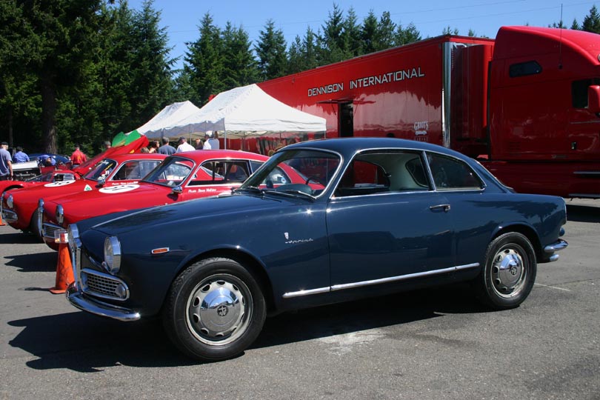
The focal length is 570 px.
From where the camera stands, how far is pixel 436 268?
4707 millimetres

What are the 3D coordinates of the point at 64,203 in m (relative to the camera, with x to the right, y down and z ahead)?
(-2.84, 0.04, 6.91)

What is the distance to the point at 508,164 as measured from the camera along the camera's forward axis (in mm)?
12539

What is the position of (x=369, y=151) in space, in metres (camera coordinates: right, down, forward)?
(0.58, -0.41, 4.80)

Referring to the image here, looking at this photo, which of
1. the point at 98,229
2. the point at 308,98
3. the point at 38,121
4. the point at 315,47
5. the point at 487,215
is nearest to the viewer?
the point at 98,229

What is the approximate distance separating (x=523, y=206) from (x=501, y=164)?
787 centimetres

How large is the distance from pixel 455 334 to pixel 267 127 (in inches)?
449

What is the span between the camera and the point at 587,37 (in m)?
11.4

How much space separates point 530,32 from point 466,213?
8.48 m

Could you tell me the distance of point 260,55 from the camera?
6025 cm

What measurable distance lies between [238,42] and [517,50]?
149 feet

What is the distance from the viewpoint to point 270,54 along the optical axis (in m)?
59.7

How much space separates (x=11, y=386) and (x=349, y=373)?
2.13 meters

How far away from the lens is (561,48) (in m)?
11.3

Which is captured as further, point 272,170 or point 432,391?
point 272,170

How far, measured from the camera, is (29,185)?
1099cm

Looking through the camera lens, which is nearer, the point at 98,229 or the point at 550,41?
the point at 98,229

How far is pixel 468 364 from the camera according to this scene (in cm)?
389

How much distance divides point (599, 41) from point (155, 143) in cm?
1296

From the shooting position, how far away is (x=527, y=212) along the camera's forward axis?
5.18 m

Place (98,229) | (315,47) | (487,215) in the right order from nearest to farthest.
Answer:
(98,229)
(487,215)
(315,47)

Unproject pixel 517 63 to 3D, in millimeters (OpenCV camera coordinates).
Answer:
(4512, -2836, 11867)

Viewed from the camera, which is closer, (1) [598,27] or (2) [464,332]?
(2) [464,332]
